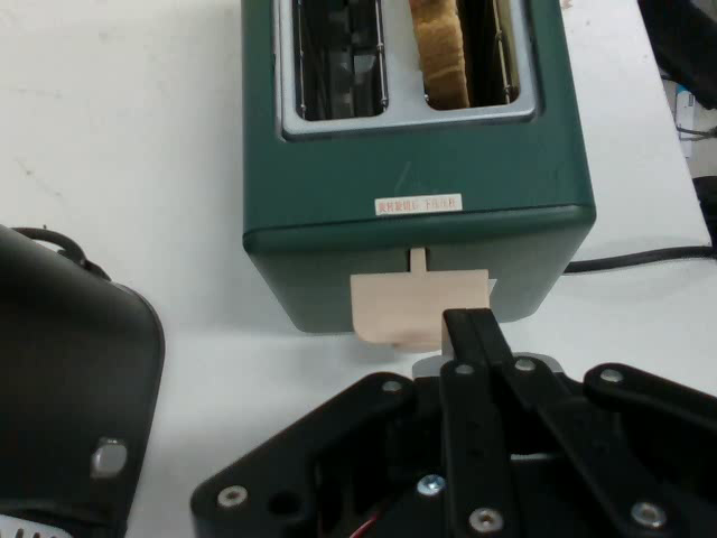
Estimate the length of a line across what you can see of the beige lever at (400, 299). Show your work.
Physical span ≈ 4.9 cm
Edge pixels: (351, 299), (489, 299)
Apparent span = 489 - 351 = 138 px
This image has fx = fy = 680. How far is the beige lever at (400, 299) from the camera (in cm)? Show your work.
Distance = focal length * physical span / apparent span = 680 * 4.9 / 138 = 24.1 cm
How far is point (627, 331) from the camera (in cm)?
37.8
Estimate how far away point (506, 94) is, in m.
0.267
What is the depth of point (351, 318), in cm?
34.8
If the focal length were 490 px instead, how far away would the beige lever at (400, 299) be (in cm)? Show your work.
Distance = focal length * physical span / apparent span = 490 * 4.9 / 138 = 17.4 cm
